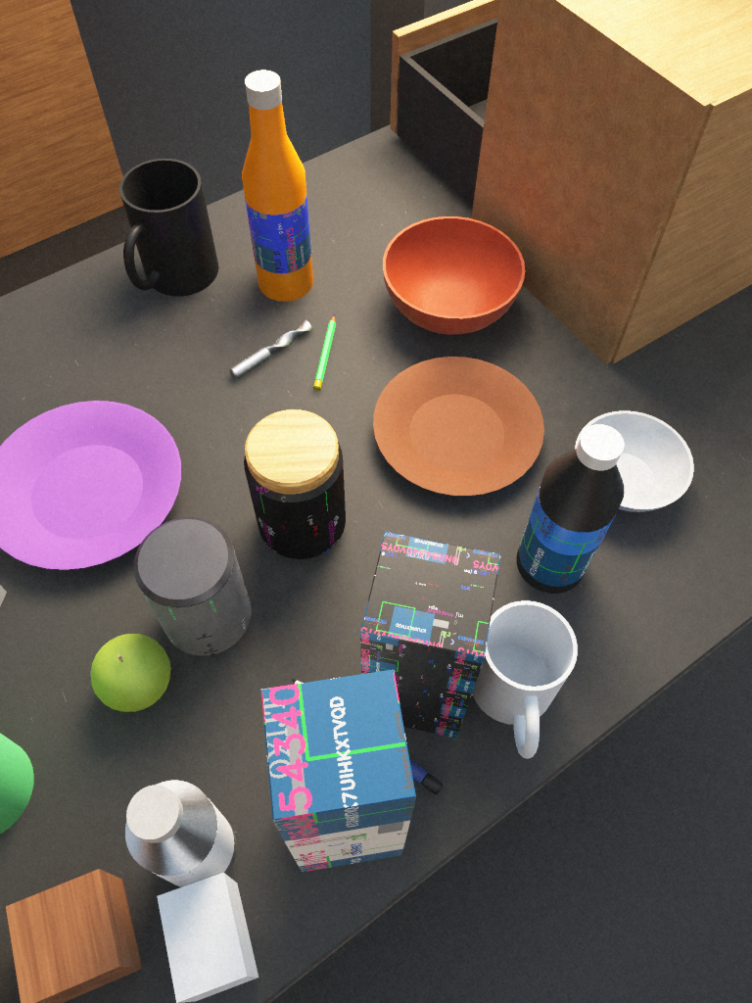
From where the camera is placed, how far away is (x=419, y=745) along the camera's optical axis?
0.648m

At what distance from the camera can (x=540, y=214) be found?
81.4 centimetres

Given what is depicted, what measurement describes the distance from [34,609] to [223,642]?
0.567ft

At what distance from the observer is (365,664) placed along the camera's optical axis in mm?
548

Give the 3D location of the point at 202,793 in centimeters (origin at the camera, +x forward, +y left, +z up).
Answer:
(52.4, 11.0, -18.5)

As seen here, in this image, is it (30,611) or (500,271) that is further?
(500,271)

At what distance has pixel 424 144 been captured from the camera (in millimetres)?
968

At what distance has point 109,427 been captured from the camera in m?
0.786

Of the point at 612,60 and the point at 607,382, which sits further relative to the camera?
the point at 607,382

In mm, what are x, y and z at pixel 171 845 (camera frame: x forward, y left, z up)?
(489, 121, -204)

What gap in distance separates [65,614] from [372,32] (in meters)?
1.557

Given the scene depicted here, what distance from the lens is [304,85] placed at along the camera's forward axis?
8.172 ft

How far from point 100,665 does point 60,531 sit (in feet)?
0.542

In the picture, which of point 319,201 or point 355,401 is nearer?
point 355,401

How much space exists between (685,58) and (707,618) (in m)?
0.446

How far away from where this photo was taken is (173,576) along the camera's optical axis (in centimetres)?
59.9

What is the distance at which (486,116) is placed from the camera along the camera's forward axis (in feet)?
2.663
